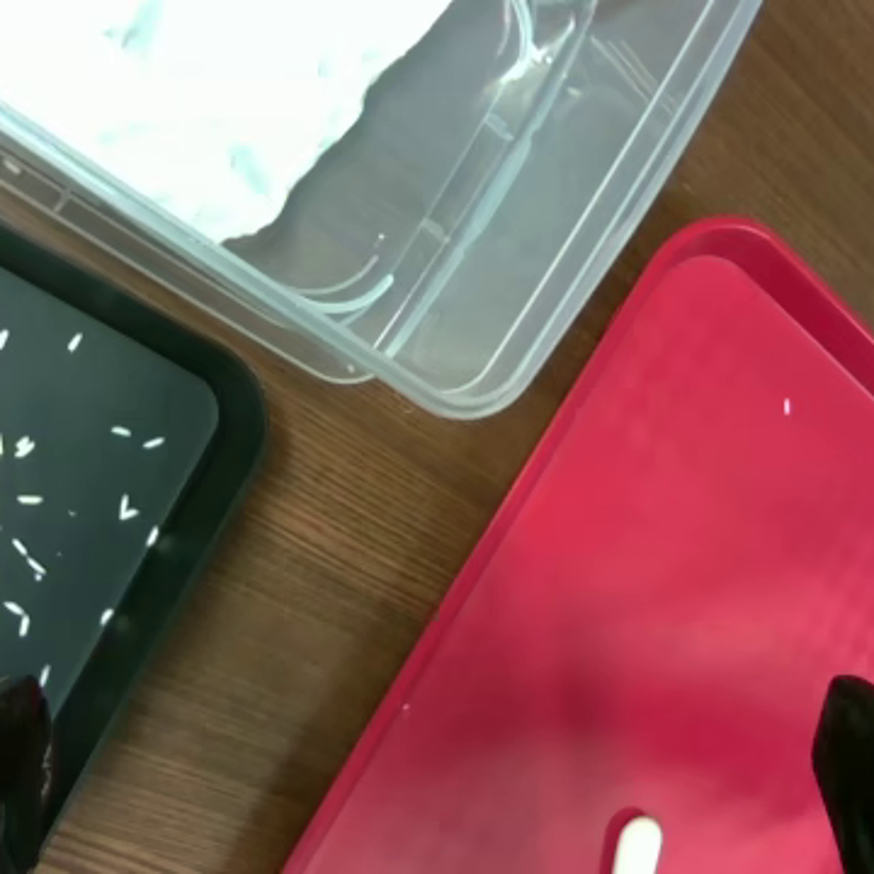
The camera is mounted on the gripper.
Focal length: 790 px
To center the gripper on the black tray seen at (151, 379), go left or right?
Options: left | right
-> left
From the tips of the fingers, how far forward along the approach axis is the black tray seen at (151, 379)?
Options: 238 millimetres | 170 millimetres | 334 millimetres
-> 170 millimetres
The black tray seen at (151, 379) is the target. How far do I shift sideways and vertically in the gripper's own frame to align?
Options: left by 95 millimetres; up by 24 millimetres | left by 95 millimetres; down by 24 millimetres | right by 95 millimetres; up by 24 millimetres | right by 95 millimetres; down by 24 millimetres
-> left by 95 millimetres; down by 24 millimetres
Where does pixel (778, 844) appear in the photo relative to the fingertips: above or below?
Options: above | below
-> below
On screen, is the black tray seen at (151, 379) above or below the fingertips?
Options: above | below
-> above
